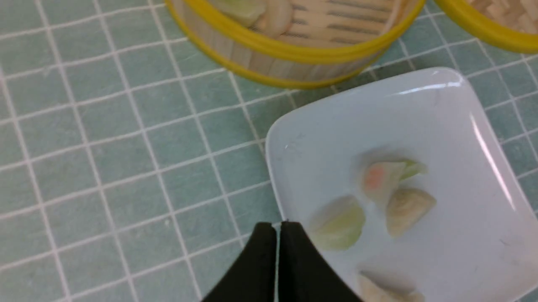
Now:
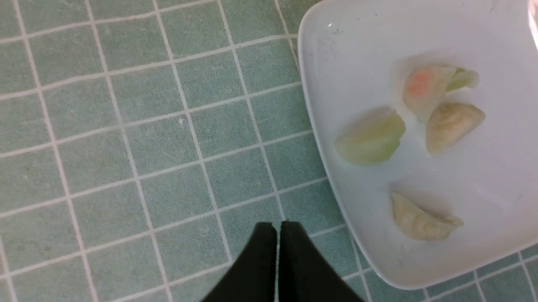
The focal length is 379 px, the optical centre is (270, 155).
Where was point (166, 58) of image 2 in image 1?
[152, 168]
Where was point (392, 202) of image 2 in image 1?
[359, 284]
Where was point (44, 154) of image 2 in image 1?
[47, 261]
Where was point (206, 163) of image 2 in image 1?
[190, 259]
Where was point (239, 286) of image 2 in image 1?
on the gripper
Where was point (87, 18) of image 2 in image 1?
[82, 141]
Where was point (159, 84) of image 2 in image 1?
[147, 191]
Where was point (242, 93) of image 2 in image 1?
[220, 193]
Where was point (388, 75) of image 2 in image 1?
[348, 168]
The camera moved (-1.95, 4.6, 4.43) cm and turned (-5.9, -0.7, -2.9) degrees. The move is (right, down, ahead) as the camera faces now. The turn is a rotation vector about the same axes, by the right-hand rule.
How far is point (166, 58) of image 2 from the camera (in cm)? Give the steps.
Match in image 1: (152, 168)
Lens distortion: small
Without the rotation = (152, 168) rotated by (5.9, 0.7, 2.9) degrees = (157, 123)
Shift in y = 123 - 58 = 65 px
Pixels from centre = 123 - 155 = -32 px
Depth = (focal length * move down - pixels from centre * move ahead) / shift = (379 * 4.6 - (-32) * 4.43) / 65 = (1743.4 - (-141.76)) / 65 = 1885.16 / 65 = 29.0 cm
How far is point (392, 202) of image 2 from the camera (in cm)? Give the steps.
Match in image 1: (359, 284)
Lens distortion: small
Without the rotation = (359, 284) rotated by (5.9, 0.7, 2.9) degrees = (356, 246)
Shift in y = 246 - 202 = 44 px
Pixels from centre = 246 - 155 = 91 px
Depth = (focal length * move down - pixels from centre * move ahead) / shift = (379 * 4.6 - 91 * 4.43) / 44 = (1743.4 - 403.13) / 44 = 1340.27 / 44 = 30.5 cm
